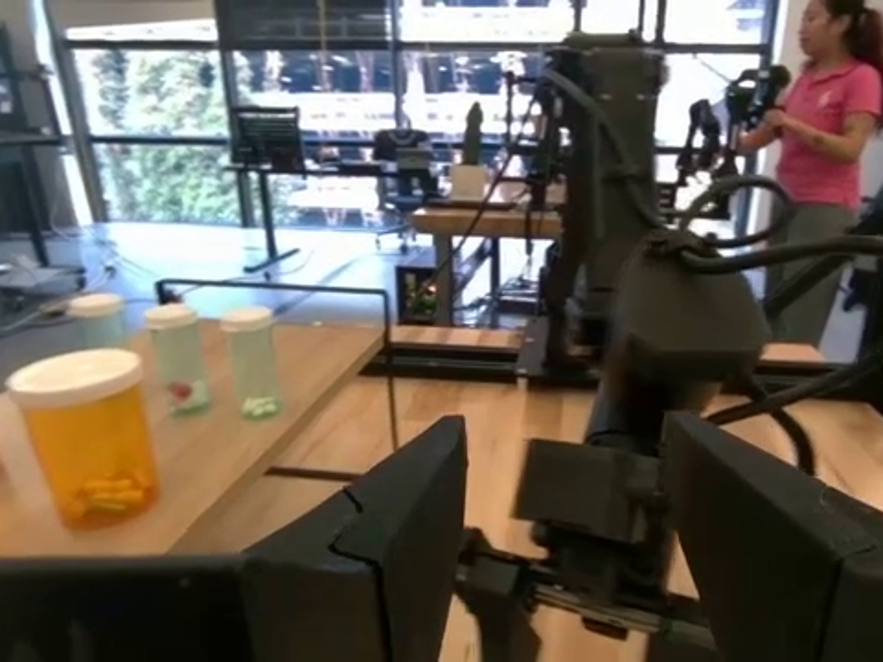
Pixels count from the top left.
On which side, left or right, of the fingers is the bottle located at (173,320)? Tell me briefly.
Answer: Should be left.
The gripper needs to line up with the white cap located at (80,377); what side-to-side move does that take? Answer in centimetres. Tell me briefly.
Answer: Should be 18.3 centimeters left.
Find the depth of the white cap located at (80,377). Answer in centimetres. Tell me briefly.
Answer: Around 23.7 centimeters.
